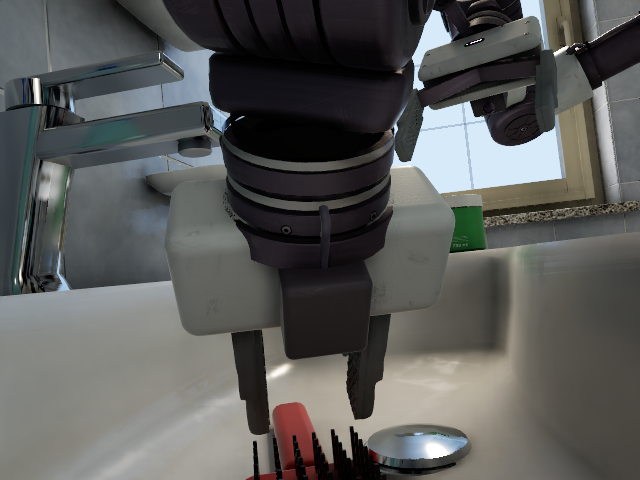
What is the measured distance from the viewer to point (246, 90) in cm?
16.2

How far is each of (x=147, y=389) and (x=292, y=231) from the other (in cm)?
21.6

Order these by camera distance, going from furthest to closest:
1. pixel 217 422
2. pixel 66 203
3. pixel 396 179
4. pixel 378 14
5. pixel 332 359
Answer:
pixel 332 359 → pixel 217 422 → pixel 66 203 → pixel 396 179 → pixel 378 14

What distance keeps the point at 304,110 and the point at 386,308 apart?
0.091m

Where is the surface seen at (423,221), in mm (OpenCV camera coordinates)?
(39, -7, 183)

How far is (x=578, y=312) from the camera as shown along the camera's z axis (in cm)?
21.9

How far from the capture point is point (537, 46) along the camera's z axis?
434 millimetres

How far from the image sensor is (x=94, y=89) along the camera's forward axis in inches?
12.14

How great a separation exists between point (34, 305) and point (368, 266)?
0.185 meters

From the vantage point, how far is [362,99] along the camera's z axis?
15.0 centimetres

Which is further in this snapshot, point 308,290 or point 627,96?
point 627,96

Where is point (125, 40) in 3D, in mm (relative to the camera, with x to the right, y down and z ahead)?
(-233, -239, 576)

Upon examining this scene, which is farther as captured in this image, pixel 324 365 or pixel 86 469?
pixel 324 365

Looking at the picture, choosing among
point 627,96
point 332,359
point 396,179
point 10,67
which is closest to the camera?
point 396,179

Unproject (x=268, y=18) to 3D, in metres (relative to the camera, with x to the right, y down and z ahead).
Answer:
(-0.014, -0.059, 0.129)

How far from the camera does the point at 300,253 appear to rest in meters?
0.167

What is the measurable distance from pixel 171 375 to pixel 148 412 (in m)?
0.041

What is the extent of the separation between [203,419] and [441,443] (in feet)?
0.560

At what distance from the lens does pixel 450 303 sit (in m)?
0.502

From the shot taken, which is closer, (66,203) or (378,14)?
(378,14)

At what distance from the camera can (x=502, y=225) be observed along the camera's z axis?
155.0 centimetres

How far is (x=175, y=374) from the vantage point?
35.8 centimetres
